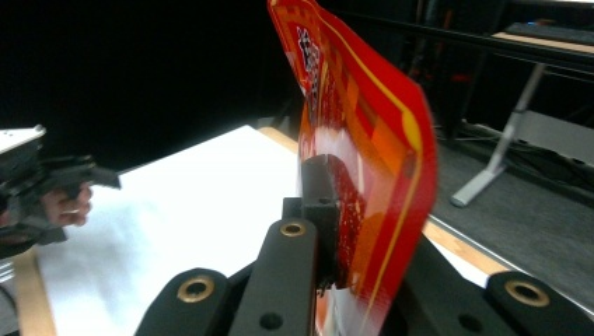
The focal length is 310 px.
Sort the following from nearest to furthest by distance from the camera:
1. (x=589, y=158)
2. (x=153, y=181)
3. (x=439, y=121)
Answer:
(x=153, y=181)
(x=589, y=158)
(x=439, y=121)

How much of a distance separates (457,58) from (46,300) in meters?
2.209

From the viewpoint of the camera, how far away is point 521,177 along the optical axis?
5.520ft

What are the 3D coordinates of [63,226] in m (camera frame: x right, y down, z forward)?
(-0.322, 0.081, 0.418)

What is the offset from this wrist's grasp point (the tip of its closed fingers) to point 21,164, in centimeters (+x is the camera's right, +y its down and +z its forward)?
(-32.4, -1.0, 23.4)

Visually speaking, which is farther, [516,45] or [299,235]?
[516,45]

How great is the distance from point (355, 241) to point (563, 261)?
1634 mm

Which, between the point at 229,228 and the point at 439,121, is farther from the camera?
the point at 439,121

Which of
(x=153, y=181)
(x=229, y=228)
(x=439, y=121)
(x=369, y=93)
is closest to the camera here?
(x=369, y=93)

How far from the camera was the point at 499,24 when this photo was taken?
133.6 centimetres

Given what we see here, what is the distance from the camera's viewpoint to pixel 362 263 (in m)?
0.063

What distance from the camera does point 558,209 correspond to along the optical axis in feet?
4.847

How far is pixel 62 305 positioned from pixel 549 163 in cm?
225.1

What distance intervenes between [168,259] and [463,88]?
2.073m

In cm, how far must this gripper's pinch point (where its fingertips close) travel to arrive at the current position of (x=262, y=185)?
52.3

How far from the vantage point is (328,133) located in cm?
9.6

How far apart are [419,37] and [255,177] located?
839mm

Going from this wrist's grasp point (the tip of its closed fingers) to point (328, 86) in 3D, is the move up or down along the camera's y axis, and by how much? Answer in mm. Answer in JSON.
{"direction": "up", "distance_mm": 31}

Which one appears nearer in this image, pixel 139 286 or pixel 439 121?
pixel 139 286

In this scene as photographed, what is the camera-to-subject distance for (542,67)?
131.0 centimetres

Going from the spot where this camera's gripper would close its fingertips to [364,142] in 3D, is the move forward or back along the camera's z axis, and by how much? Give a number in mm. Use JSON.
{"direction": "back", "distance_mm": 49}

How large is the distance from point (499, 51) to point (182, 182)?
98.4cm

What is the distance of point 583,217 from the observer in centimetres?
143.1

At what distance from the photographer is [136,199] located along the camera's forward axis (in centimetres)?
59.3

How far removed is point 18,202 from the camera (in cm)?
33.7

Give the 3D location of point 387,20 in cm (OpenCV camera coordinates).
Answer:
(34.8, -56.5, 116.0)

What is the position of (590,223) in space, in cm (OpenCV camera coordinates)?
(136.2, 25.8, 140.4)
